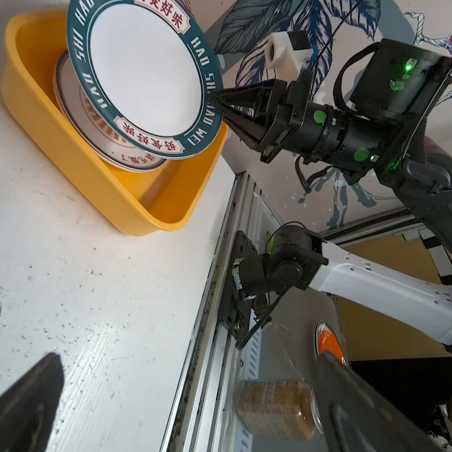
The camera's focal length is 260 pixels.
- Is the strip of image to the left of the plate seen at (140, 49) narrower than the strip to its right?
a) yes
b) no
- a
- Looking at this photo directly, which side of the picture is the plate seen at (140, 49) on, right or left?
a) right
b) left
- b
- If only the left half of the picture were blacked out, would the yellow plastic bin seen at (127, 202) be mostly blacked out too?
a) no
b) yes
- b
